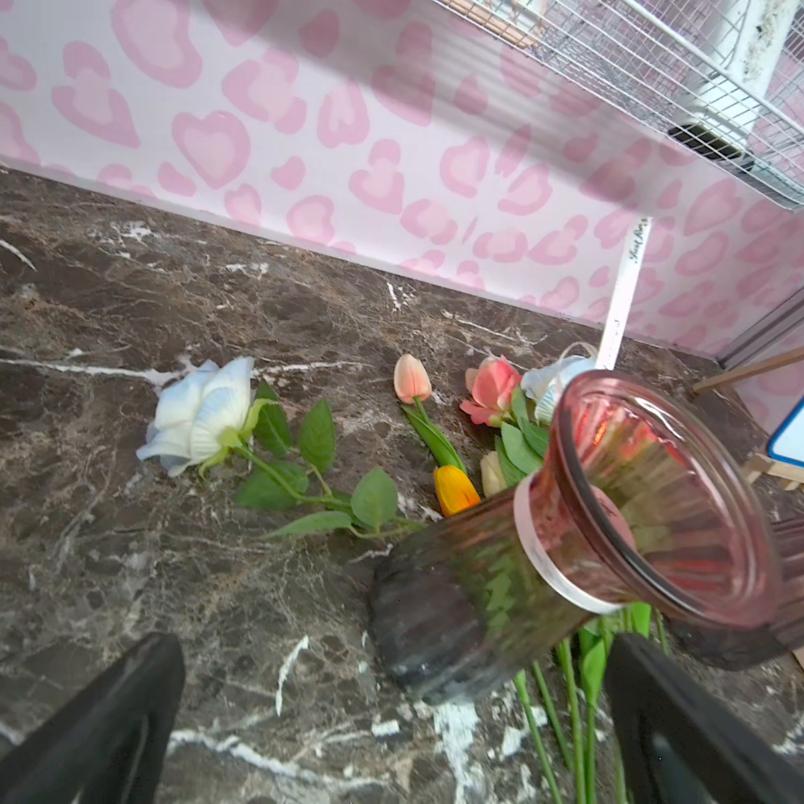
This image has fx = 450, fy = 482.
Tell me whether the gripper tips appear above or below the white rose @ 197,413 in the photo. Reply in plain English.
The gripper tips appear below the white rose @ 197,413 in the photo.

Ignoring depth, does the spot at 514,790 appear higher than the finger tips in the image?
No.

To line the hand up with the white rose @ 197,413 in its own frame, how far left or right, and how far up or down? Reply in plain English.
To center the white rose @ 197,413 on the tool axis, the gripper moves 0.126 metres left and 0.051 metres down.

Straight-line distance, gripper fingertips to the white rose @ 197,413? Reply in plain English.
The separation between the fingertips and the white rose @ 197,413 measures 0.237 metres.

